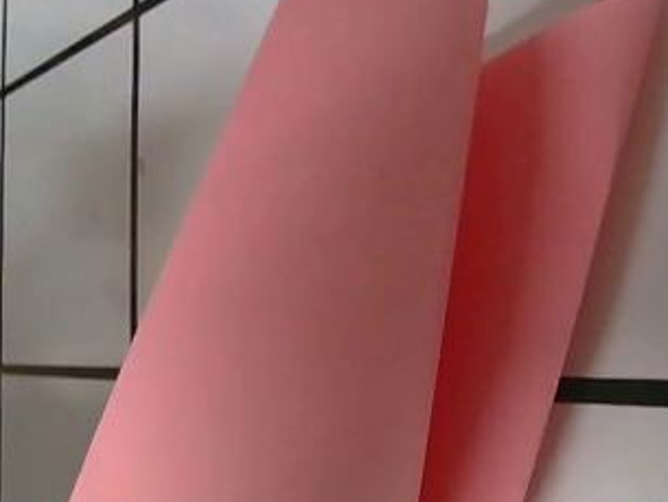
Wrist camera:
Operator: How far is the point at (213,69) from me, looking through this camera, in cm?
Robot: 21.4
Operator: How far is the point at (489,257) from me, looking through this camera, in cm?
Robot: 13.8
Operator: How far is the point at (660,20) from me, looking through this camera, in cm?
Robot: 12.5
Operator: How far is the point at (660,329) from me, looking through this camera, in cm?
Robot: 12.0
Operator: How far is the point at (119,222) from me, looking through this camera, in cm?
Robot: 24.6
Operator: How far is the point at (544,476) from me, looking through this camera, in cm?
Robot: 13.3
